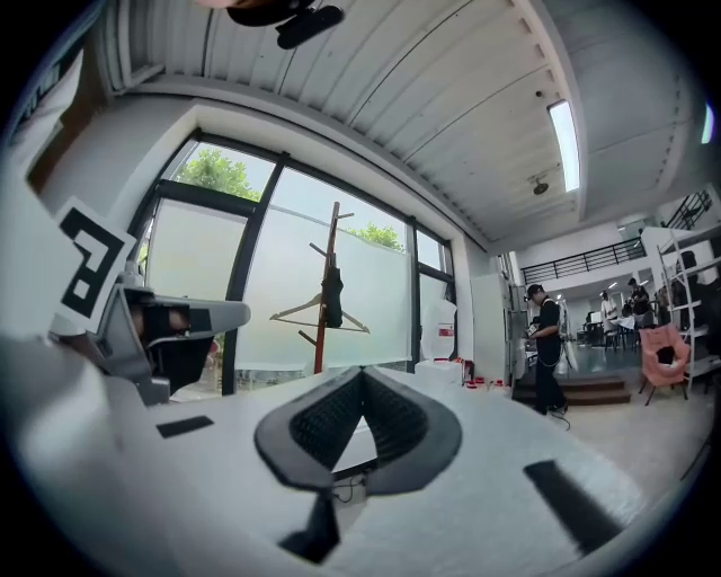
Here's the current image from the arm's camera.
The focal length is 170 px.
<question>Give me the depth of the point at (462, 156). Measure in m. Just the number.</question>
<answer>1.49</answer>
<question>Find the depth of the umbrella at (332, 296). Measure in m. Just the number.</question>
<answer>0.67</answer>
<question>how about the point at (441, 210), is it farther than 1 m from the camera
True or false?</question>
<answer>True.</answer>
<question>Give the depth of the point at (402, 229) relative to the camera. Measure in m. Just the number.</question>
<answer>2.21</answer>
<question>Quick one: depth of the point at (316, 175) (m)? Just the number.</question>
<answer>1.56</answer>
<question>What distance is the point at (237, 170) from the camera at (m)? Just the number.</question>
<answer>1.17</answer>
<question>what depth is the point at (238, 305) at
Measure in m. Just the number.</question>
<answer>0.14</answer>
